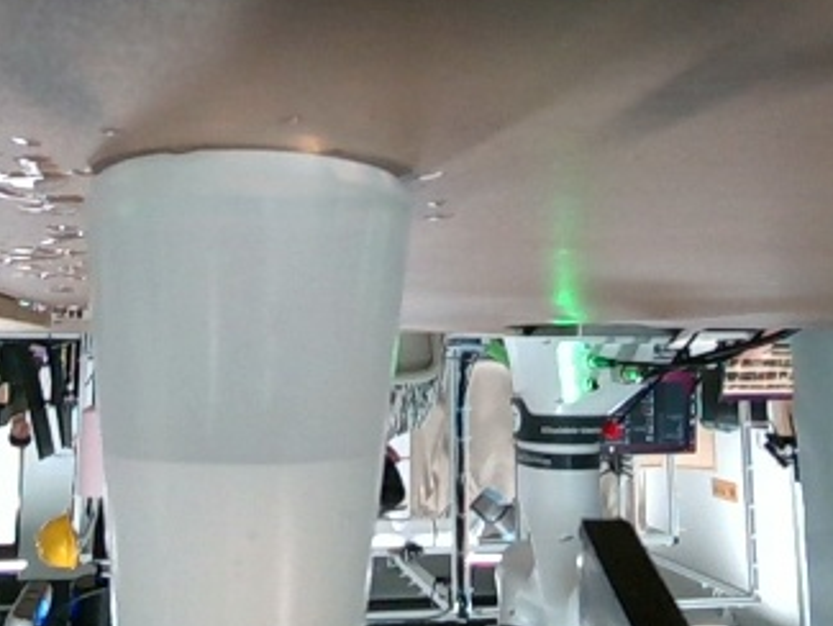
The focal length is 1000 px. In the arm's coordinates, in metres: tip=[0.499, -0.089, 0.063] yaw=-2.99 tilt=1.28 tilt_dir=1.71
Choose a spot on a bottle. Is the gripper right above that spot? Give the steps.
Bottle: at (249, 396)
Where the gripper would land: (300, 132)
Error right in the image: about -0.009 m
Error up in the image: about -0.019 m
Image right, in the arm's axes = (cos(yaw), sin(yaw)) = (cos(-2.99), sin(-2.99)) = (-0.989, -0.151)
Image up, in the arm's axes = (-sin(yaw), cos(yaw)) = (0.151, -0.989)
Move = error right * image right + error up * image up = -0.009 * (-0.989, -0.151) + (-0.019) * (0.151, -0.989) = (0.006, 0.020) m
New position = tip + move = (0.499, -0.089) + (0.006, 0.020) = (0.505, -0.069) m
Length of the move = sqrt(0.006^2 + 0.020^2) = 0.021 m
Lined up (within 0.02 m)? 0.021 >= 0.02, so no
